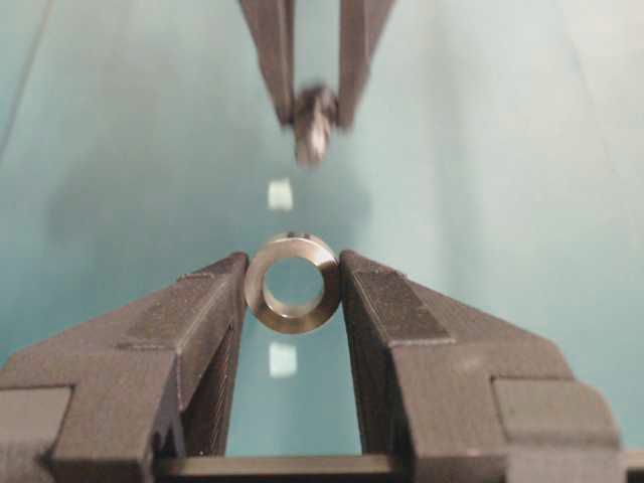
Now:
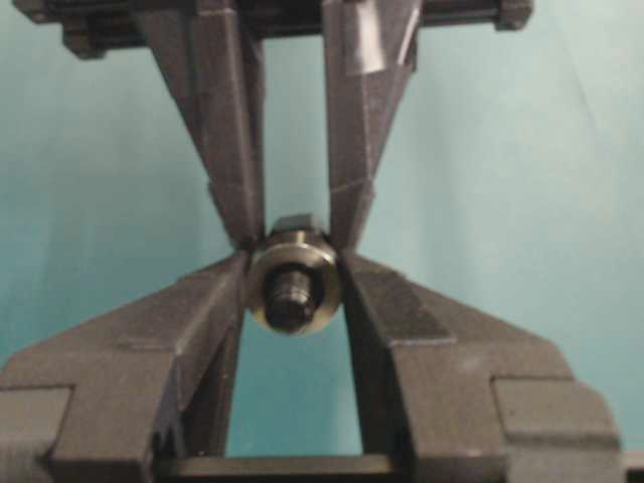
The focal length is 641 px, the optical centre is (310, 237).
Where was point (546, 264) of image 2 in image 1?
[515, 185]
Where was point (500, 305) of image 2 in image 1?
[475, 214]
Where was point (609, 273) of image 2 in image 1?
[566, 193]
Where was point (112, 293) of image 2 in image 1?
[163, 194]
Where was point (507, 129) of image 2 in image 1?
[488, 82]
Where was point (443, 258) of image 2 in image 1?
[430, 177]
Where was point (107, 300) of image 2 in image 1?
[159, 199]
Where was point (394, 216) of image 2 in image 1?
[392, 145]
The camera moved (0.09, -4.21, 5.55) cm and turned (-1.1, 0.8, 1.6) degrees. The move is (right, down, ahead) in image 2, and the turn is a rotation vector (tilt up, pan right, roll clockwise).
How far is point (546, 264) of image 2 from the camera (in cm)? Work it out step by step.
In image 1: (515, 185)
Lens distortion: small
Without the rotation = (515, 185) rotated by (1.1, -0.8, -1.6) degrees = (504, 167)
Parallax in y = 167 - 264 = -97 px
Pixels from centre = 167 - 237 = -70 px
Depth = (focal length * move down - pixels from centre * move ahead) / parallax = (641 * (-4.21) - (-70) * 5.55) / (-97) = (-2698.61 - (-388.5)) / (-97) = -2310.11 / (-97) = 23.8 cm
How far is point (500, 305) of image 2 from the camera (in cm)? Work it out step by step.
In image 1: (475, 214)
Lens distortion: small
Without the rotation = (475, 214) rotated by (1.1, -0.8, -1.6) degrees = (465, 197)
Parallax in y = 197 - 305 = -108 px
Pixels from centre = 197 - 237 = -40 px
Depth = (focal length * move down - pixels from centre * move ahead) / parallax = (641 * (-4.21) - (-40) * 5.55) / (-108) = (-2698.61 - (-222)) / (-108) = -2476.61 / (-108) = 22.9 cm
